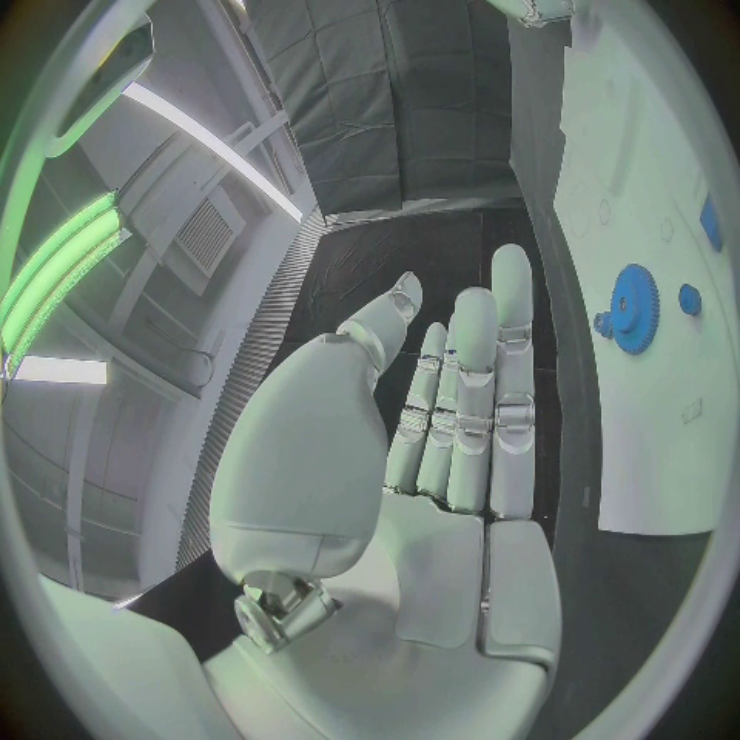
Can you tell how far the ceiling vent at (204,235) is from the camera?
1.35m.
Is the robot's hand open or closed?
It is open.
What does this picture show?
A fisheye view of a pale robotic hand with its fingers extended, beside a white surface holding some blue parts, with a room and lights in the background.
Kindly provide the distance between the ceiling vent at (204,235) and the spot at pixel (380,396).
1.94m.
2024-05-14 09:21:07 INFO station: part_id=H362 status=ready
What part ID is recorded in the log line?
H362
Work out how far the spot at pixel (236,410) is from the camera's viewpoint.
1.06m.
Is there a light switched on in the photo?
Yes, there are bright lights on the left side.
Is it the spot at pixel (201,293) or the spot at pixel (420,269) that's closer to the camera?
The spot at pixel (420,269).
